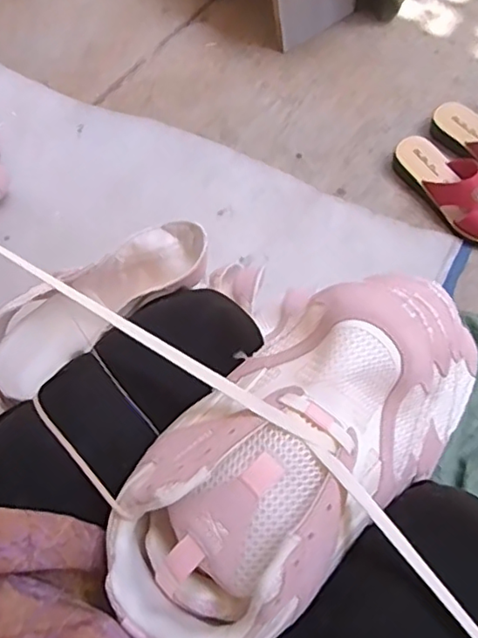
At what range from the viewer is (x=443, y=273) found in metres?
0.86

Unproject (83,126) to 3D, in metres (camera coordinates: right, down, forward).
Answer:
(-0.272, -0.336, 1.003)

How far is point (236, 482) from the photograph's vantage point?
0.33 m

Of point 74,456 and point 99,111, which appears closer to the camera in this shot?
point 74,456

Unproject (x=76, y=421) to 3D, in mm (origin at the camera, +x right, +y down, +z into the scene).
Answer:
(-107, 67, 387)

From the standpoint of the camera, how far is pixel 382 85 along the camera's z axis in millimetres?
1014

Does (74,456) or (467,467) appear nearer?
(74,456)

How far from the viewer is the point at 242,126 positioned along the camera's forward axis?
0.98 m

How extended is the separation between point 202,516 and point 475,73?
978 mm

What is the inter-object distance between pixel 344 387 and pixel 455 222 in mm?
614

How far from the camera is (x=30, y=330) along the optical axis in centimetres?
57.0

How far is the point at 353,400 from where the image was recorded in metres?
0.34

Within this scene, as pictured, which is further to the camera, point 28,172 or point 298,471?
point 28,172

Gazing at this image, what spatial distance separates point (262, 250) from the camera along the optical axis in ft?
2.91

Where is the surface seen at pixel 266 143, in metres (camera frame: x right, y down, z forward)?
(0.046, -0.295, 0.971)

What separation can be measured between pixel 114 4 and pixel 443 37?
618mm

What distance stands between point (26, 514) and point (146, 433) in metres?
0.09

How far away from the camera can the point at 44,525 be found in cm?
36.1

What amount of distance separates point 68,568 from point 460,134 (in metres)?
0.85

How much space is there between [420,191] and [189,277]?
0.59 meters

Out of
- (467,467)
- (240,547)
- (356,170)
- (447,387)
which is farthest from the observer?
(356,170)

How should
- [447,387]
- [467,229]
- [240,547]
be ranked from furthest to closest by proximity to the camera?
[467,229], [447,387], [240,547]

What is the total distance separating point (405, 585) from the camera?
31.7 centimetres
